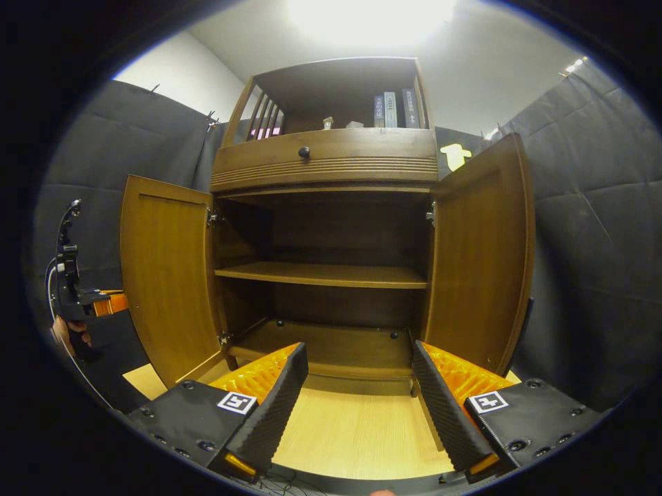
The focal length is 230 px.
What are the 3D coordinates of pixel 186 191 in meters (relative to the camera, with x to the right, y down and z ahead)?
(-0.343, -0.148, 0.424)

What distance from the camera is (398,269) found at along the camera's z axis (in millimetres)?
613

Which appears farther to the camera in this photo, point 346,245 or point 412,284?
point 346,245

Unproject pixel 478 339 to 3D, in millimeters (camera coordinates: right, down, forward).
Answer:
(171, 124, 198)

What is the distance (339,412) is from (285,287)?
0.56 m

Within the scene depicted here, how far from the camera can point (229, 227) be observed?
23.37 inches

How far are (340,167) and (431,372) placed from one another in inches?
17.40

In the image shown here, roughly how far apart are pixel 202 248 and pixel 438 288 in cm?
55.4

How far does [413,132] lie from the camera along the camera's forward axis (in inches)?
16.18

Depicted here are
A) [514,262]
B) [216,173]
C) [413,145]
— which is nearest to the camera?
[514,262]

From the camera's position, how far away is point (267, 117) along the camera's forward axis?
2.424ft

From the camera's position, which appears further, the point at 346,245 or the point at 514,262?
the point at 346,245

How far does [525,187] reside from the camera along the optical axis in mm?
130

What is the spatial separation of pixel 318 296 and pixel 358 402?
18.76 inches

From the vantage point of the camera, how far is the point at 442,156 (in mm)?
1137

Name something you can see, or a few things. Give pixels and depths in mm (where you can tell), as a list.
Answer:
- knobbed drawer (325, 155): 449 mm
- shoe cabinet (332, 227): 776 mm
- light wooden floor (352, 437)

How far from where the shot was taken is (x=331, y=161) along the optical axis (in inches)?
17.52

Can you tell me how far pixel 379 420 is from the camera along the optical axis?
37.4 centimetres
